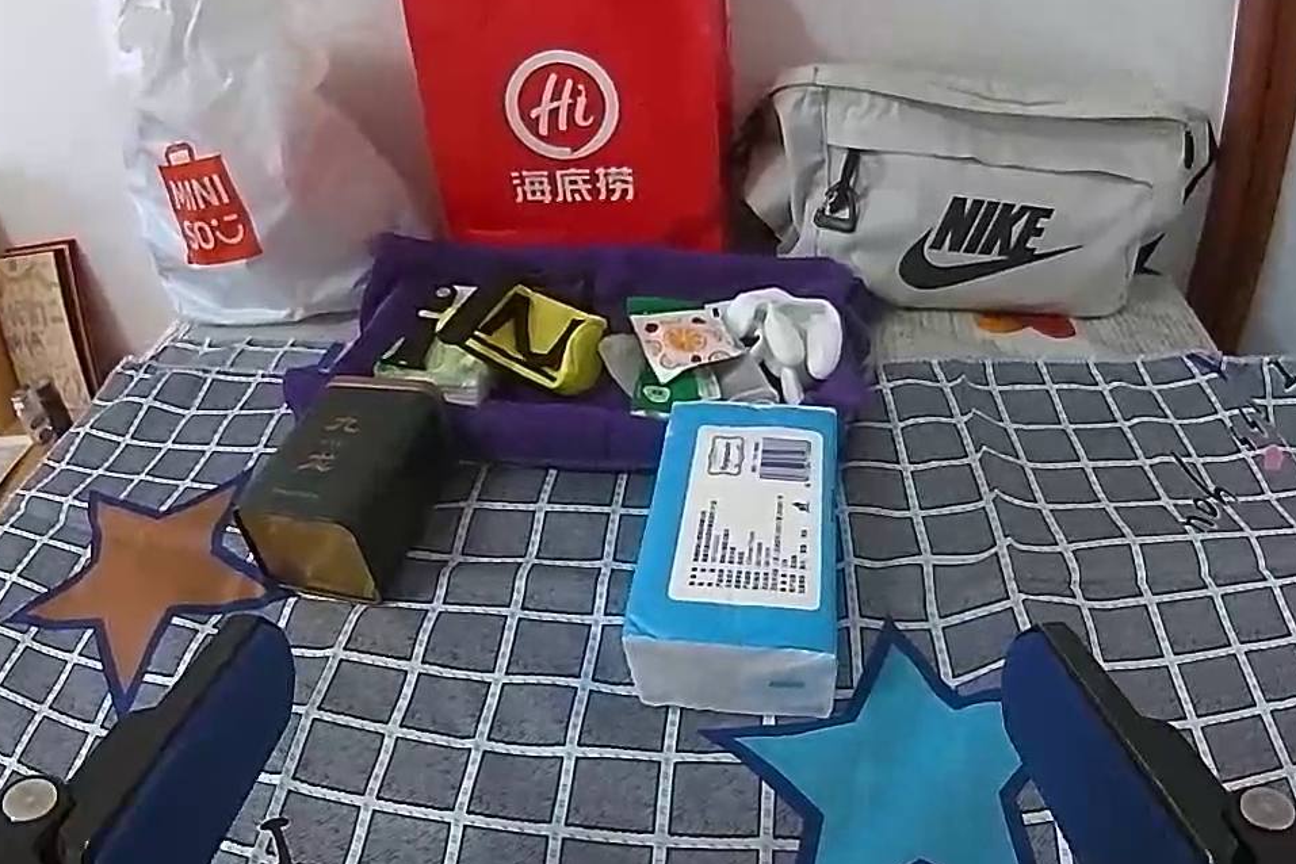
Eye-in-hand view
**Regardless of apparent size in the photo, which is smaller, the blue tissue pack or the grey NIKE pouch?**
The blue tissue pack.

**Which way, left or right, should the red paper bag at (568,64) be dragged across the image to reach the brown star?**
Left.

**Does the red paper bag at (568,64) have to move farther from or closer to the camera to get to the blue tissue pack?**
Closer.

**With the brown star as the reference, is the red paper bag at (568,64) down or up on screen?**
Up.

**Which way, up or down in the image, would the brown star have to slide to end up at the grey NIKE pouch?**
Up.

**Getting the brown star to the grey NIKE pouch means moving it which way on screen, right or left?**
Right.

**In the photo, is the grey NIKE pouch further right or further left than the blue tissue pack?**
Right.

**The blue tissue pack doesn't move, so does the grey NIKE pouch have to travel farther from the camera or closer to the camera to get to it?**
Closer.

